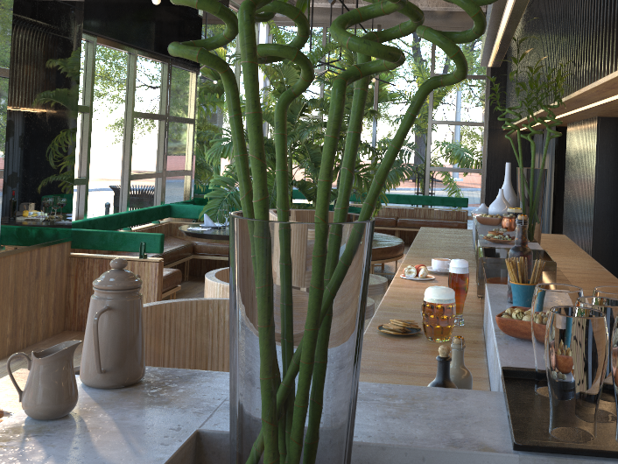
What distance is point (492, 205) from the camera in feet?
16.2

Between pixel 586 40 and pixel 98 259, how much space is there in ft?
14.5

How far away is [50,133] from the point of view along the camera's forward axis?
252 inches

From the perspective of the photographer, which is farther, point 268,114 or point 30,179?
point 268,114

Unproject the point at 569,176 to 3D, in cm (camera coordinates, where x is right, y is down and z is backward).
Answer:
(291, -60, -845)

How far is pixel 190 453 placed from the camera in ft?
4.29

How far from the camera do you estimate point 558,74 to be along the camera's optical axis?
184 inches

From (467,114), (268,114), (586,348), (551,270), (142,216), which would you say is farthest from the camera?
(467,114)

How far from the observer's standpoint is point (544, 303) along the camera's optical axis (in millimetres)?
1488

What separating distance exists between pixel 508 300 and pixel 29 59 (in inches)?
186

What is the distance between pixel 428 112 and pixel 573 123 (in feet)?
17.0

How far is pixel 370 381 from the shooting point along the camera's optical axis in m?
2.11

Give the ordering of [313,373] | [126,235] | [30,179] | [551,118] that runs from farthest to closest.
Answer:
[126,235] → [30,179] → [551,118] → [313,373]

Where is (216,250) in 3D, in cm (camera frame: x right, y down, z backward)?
(-104, 20, -915)

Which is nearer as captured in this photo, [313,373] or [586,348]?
[313,373]

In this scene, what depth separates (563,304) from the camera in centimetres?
147

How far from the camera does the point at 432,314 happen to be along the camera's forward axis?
98.7 inches

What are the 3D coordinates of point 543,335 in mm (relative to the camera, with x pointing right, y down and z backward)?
(451, 200, -1495)

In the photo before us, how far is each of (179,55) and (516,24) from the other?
3.00 metres

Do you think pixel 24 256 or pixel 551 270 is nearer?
pixel 551 270

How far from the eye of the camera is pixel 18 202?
6071 mm

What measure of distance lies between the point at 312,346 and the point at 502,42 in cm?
374

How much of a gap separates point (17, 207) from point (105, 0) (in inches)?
104
